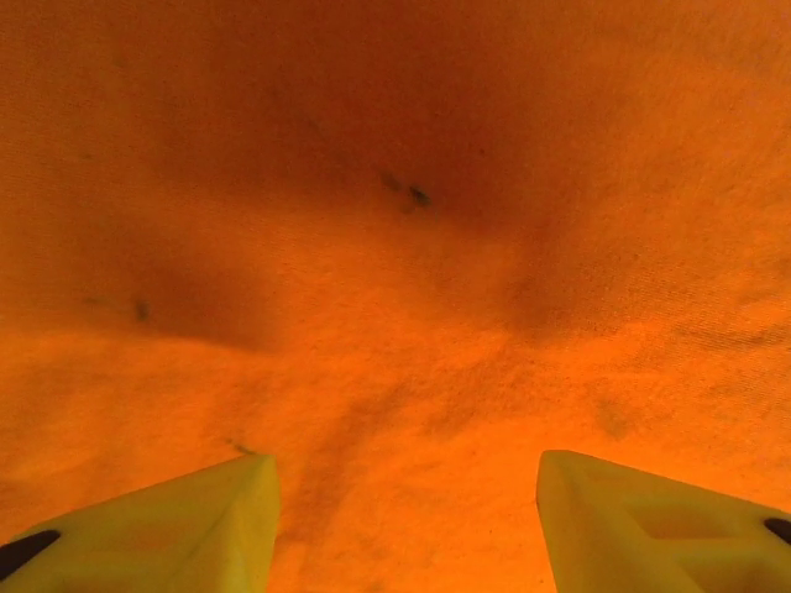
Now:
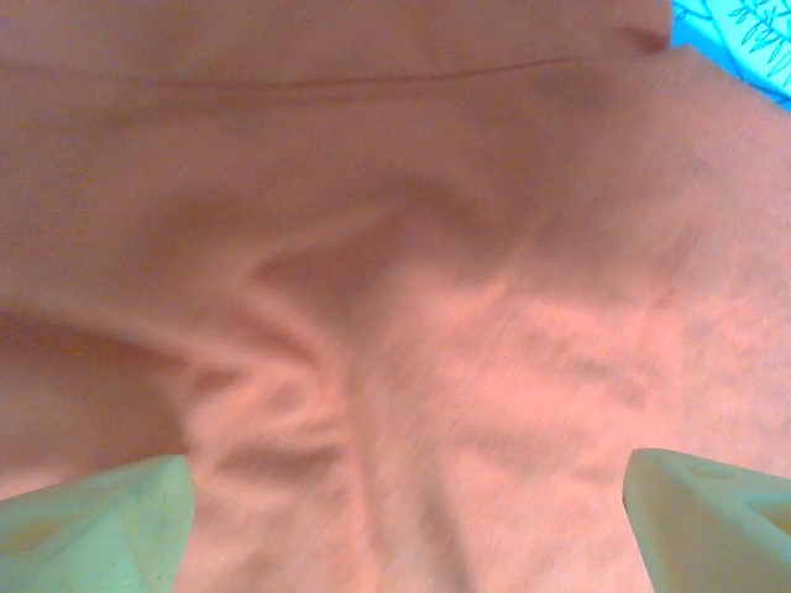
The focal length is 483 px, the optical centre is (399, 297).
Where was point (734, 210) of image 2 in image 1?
out of view
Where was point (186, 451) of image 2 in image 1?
moved
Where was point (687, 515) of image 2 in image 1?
on the gripper
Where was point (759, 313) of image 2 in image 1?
out of view
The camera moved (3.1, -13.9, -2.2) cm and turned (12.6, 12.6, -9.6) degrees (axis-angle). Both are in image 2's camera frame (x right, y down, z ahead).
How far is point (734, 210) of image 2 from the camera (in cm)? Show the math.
Same point in image 1: out of view, so can't triangulate
Estimated depth ≈ 12.7 cm
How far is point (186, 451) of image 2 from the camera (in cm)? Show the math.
Same point in image 1: it moved, so can't triangulate
Estimated depth ≈ 10.4 cm
